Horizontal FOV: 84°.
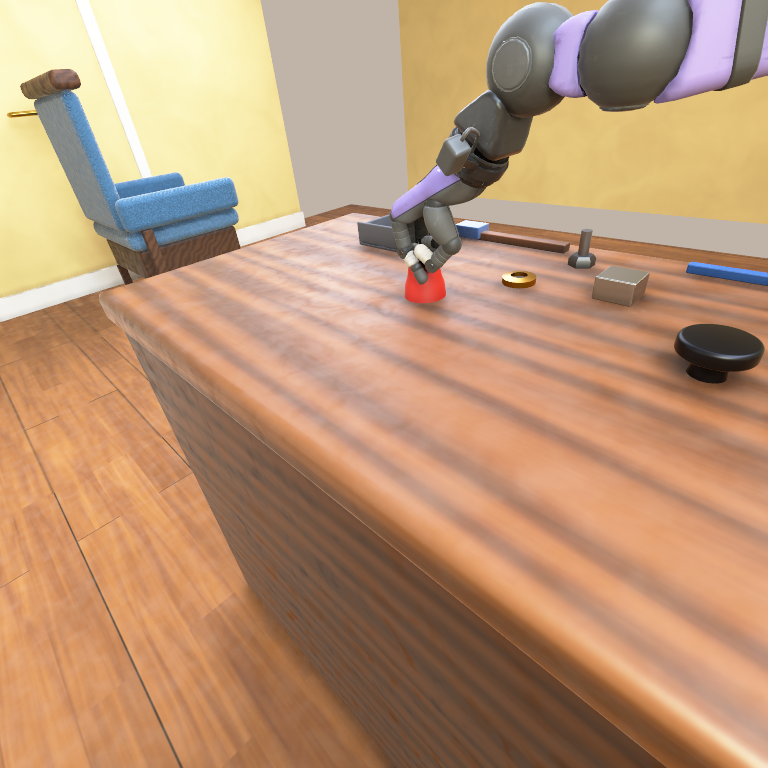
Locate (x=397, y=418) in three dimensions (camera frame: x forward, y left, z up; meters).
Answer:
(0.361, -0.011, -0.029)

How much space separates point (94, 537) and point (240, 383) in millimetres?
1297

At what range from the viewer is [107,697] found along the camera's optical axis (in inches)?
38.30

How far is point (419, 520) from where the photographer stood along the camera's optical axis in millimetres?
275

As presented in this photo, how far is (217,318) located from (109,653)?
100.5 centimetres

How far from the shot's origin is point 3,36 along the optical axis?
2.548 m

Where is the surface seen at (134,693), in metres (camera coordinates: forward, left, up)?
(0.975, 0.570, -0.707)

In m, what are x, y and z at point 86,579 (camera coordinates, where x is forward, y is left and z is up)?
(1.229, 0.857, -0.563)

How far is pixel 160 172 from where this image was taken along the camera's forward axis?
132.42 inches

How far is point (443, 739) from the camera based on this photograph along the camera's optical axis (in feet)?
1.606

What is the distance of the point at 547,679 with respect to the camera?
26.1 cm

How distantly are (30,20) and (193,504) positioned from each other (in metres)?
3.247

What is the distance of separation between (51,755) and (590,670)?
4.034ft

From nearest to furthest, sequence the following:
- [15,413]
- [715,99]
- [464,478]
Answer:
[464,478] → [15,413] → [715,99]

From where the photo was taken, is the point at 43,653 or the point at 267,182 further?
the point at 267,182

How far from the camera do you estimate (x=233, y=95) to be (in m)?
3.544

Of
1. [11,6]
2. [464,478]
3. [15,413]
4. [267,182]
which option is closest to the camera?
[464,478]

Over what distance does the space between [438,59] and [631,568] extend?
538.2 centimetres

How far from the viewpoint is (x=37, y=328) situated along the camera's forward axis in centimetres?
280.5

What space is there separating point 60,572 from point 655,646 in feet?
5.150

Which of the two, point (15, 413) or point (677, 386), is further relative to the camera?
point (15, 413)

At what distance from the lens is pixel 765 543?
9.46 inches

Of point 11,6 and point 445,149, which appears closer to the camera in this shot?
point 445,149
